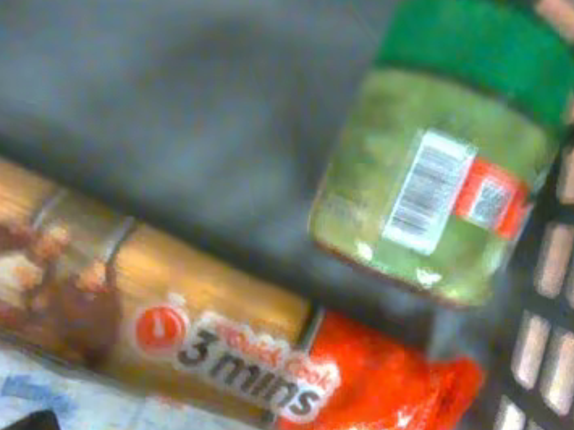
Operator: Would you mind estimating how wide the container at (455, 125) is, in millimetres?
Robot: 64 millimetres.
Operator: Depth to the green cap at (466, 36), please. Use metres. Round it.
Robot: 0.15 metres.
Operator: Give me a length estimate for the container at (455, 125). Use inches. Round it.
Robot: 4 inches.
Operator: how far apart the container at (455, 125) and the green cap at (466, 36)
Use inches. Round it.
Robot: 1 inch.
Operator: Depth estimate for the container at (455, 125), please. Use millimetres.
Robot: 153 millimetres.
